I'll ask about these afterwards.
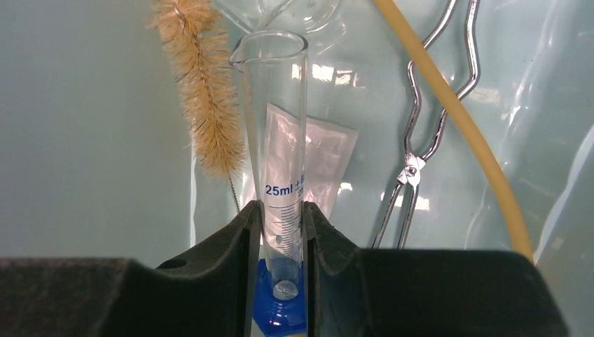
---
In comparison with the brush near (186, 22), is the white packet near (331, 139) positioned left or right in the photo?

Right.

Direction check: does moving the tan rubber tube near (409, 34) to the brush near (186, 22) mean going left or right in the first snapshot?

Left.

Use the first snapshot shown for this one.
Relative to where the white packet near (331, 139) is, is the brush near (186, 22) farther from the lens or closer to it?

Closer.

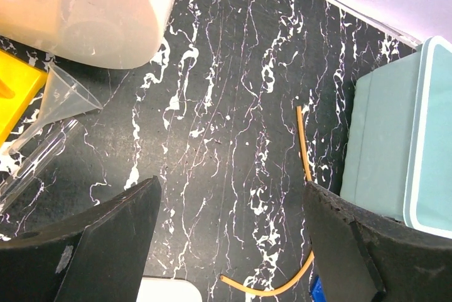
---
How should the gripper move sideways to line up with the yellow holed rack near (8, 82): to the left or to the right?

Left.

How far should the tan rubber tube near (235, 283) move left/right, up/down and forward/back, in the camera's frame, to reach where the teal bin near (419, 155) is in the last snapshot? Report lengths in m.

0.249 meters to the right, 0.185 meters up and 0.027 meters back.

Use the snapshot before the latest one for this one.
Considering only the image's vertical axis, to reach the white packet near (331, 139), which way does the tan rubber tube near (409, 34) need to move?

Down.

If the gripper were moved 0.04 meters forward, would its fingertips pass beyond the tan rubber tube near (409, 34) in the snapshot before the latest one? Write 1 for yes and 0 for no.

0

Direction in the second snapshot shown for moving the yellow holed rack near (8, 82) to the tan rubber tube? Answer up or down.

Down.

